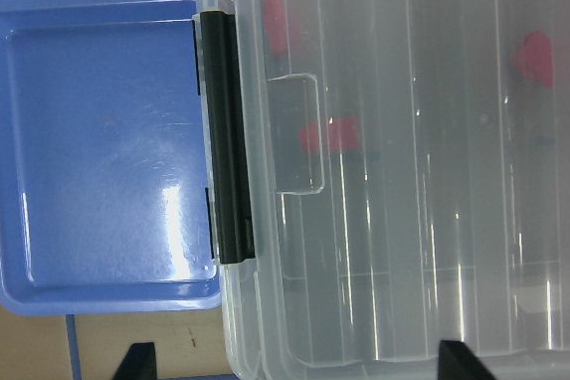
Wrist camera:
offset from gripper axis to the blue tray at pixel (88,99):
204 millimeters to the left, 109 millimeters up.
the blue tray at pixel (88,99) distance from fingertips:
422 millimeters.
